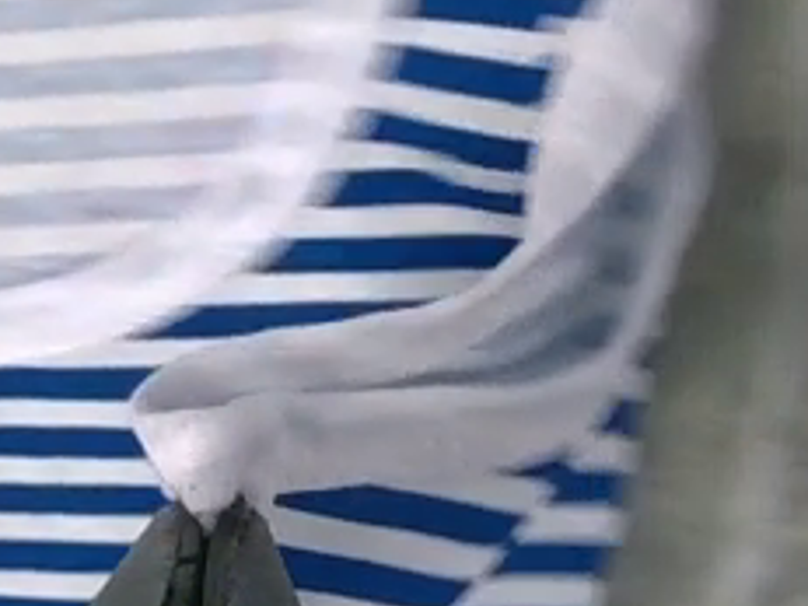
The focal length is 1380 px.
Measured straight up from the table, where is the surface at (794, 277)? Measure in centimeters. 0.0 cm
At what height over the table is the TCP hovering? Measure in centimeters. 6.2 cm
